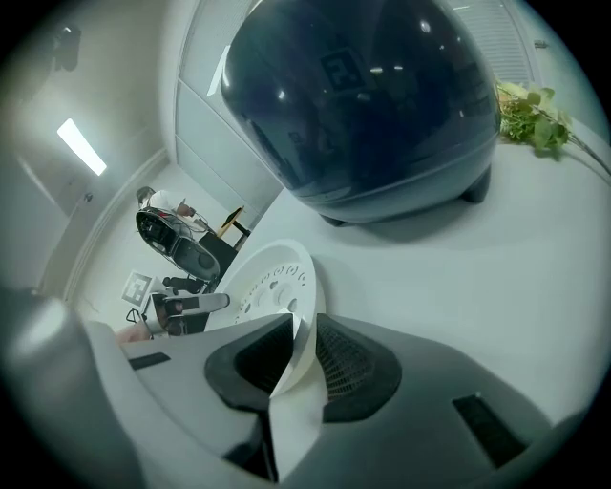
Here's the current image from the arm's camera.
Distance from camera: which is greater, pixel (x=205, y=195) or pixel (x=264, y=199)?

pixel (x=205, y=195)

Can you tell how far pixel (x=230, y=132) is from the camera? Answer in centimeters. Digits only.

118.7

Between pixel (x=387, y=238) and pixel (x=200, y=212), which is further from where the shot was taken?

pixel (x=200, y=212)

Tell me the distance from the viewpoint to pixel (x=410, y=252). Answer in centimeters. Digits only.

12.7

Along the viewing direction, how far away is pixel (x=392, y=260)? Answer in centimeters. Digits only.

13.5

How far would I have to move to get from pixel (x=410, y=252) to pixel (x=205, y=195) in a straight line? Answer in centimeters. Digits only.

363.6

If you measured straight from pixel (x=200, y=212) to pixel (x=392, y=260) with a ruler, what would you get? Answer in centimeters. Digits only.

356.6

